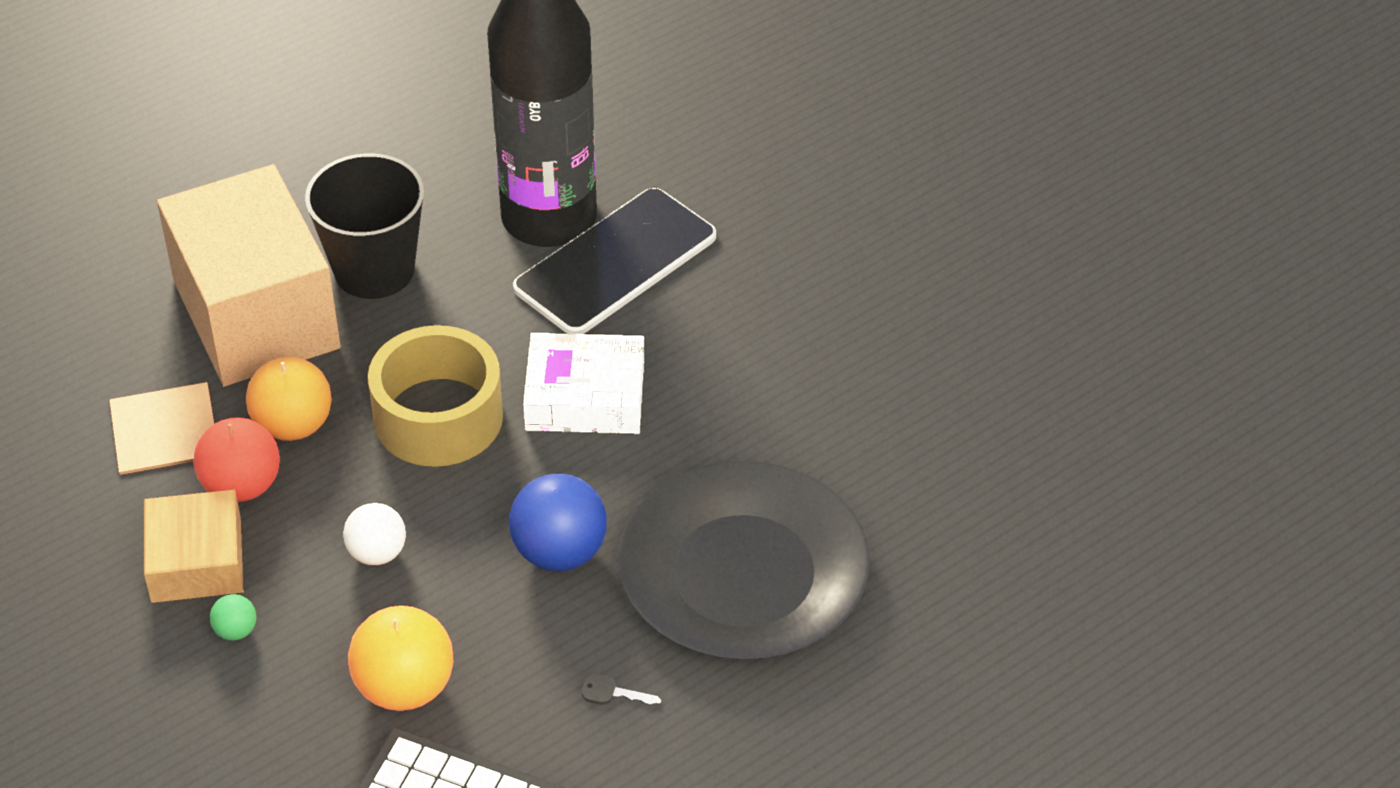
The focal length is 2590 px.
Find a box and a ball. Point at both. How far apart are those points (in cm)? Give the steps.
Box: pixel (584, 383), depth ≈ 188.0 cm
Ball: pixel (374, 534), depth ≈ 177.5 cm
Difference in the image plane ≈ 17.4 cm
Depth difference = 188.0 - 177.5 = 10.5 cm
Straight-line distance = √(difference in the image plane² + depth difference²) = √(17.4² + 10.5²) = 20.3 cm
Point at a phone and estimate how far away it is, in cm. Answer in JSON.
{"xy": [614, 261], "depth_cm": 199.4}
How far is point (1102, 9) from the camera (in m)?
2.209
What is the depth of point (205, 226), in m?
1.905
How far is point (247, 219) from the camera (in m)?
1.910
